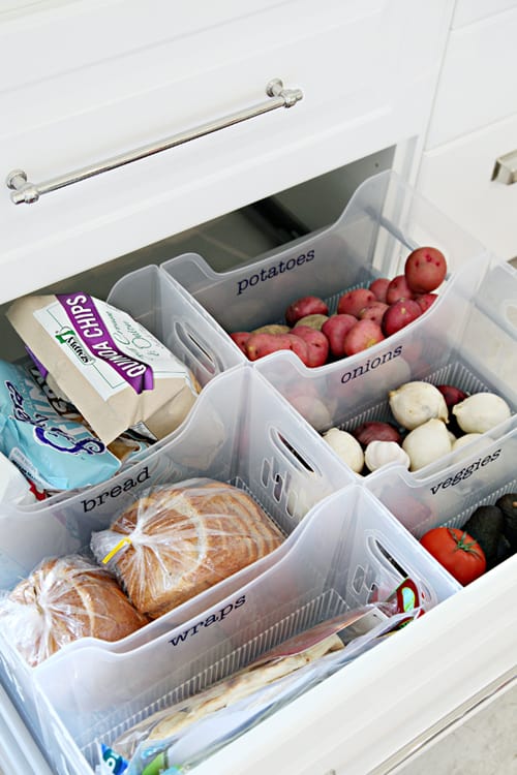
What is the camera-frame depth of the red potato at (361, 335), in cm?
106.3
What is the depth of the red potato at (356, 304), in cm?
113.3
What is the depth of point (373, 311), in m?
1.101
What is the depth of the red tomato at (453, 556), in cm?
90.4
